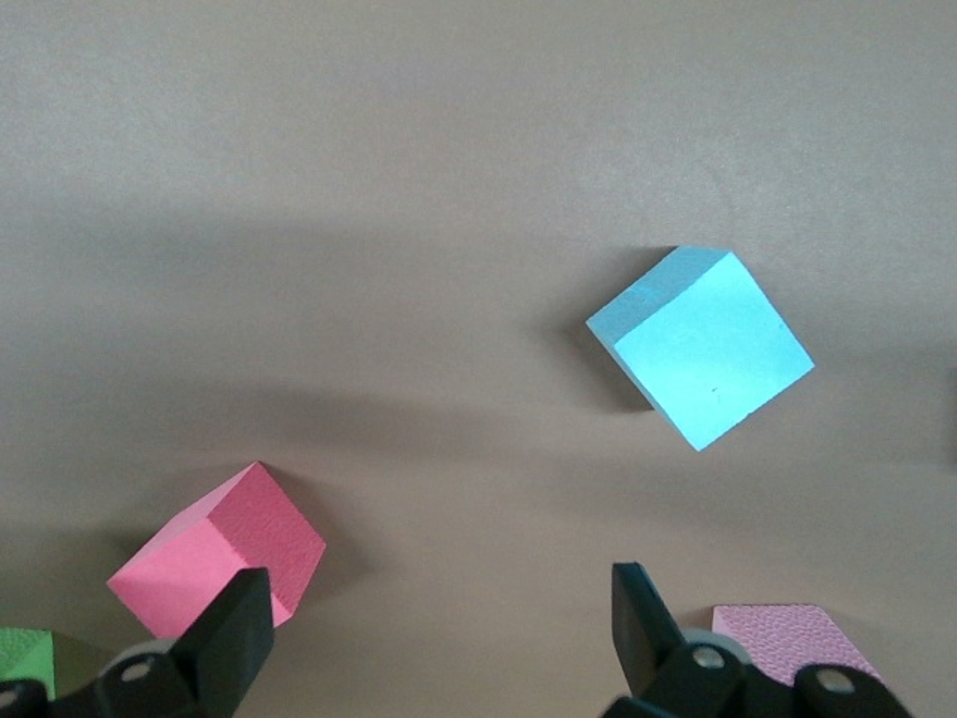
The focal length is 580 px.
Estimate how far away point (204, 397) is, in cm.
29.5
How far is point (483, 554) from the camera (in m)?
0.32
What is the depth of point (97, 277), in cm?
28.1
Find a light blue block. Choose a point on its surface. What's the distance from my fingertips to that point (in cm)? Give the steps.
Where the fingertips would meet: pixel (443, 572), depth ≈ 16.4 cm
Light blue block: pixel (699, 349), depth ≈ 23.2 cm
Ahead = object depth − fingertip depth = 23.2 − 16.4 = 6.8 cm
Right of the fingertips ≈ 9.8 cm
Down from the fingertips ≈ -6.5 cm
Distance = √(ahead² + right² + down²) = √(6.8² + 9.8² + (-6.5)²) = 13.6 cm
